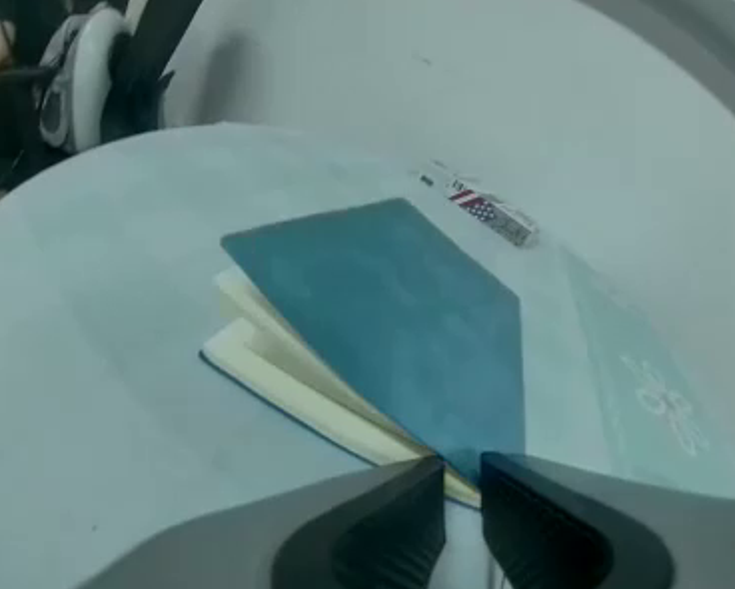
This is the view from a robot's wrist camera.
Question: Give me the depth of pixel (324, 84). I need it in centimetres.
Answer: 88.0 centimetres

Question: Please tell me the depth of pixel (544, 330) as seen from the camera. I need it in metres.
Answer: 0.256 metres

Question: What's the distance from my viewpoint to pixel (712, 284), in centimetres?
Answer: 49.0 centimetres

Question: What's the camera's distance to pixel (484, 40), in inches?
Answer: 24.5 inches

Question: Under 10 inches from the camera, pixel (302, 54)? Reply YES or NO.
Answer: NO

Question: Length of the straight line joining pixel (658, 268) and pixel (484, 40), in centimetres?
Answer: 77.6 centimetres

